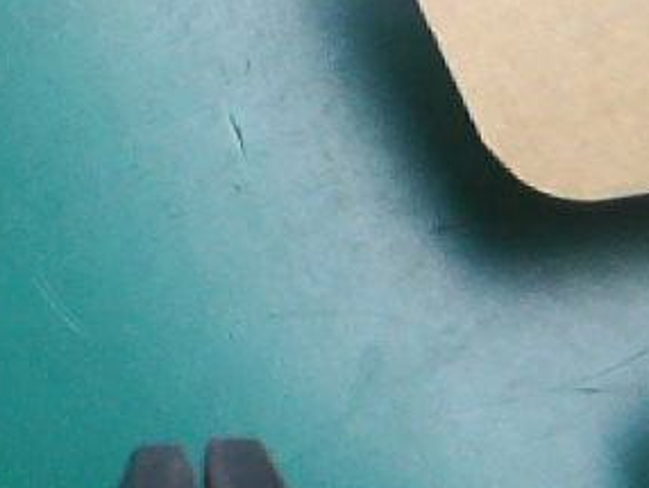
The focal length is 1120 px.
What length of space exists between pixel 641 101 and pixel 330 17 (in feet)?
0.267

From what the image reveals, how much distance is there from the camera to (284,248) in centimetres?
24.0

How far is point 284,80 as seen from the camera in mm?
248

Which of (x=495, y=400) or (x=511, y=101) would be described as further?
(x=495, y=400)

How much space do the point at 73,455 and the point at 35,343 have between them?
0.025 m

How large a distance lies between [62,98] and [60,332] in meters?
0.054

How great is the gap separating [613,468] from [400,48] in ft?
0.318

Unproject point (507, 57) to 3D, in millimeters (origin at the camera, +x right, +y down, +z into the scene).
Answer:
(30, -31, 193)

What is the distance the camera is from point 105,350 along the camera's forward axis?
0.776ft

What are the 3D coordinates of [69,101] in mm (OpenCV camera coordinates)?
(-58, -33, 249)

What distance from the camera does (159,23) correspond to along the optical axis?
9.94 inches

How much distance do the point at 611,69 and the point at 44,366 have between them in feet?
0.419

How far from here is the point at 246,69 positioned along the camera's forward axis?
249mm

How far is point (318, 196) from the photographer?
242 millimetres

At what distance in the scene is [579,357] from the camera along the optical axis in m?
0.233

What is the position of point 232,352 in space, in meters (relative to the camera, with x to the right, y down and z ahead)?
(-0.019, 0.023, 0.236)

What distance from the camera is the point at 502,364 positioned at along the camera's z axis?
0.766 ft

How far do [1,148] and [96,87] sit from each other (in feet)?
0.084

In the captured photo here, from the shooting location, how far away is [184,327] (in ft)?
0.778

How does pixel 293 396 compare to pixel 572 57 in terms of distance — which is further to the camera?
pixel 293 396
